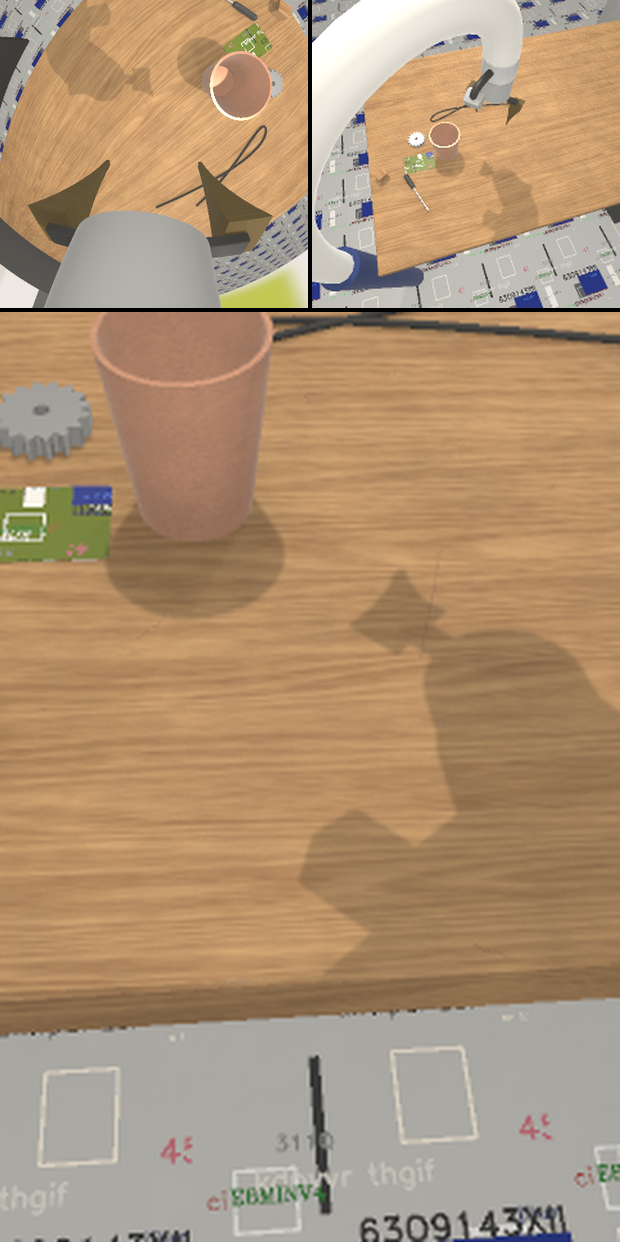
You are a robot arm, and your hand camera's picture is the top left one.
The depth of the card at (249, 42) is 20.2 cm.
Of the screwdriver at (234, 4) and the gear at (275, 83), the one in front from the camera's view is the screwdriver.
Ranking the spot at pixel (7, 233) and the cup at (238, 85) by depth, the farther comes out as the spot at pixel (7, 233).
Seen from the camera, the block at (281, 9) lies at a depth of 14.3 cm.
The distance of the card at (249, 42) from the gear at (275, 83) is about 8.4 cm.
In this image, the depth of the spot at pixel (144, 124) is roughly 28.3 cm.
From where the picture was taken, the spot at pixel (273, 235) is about 180.0 cm away.
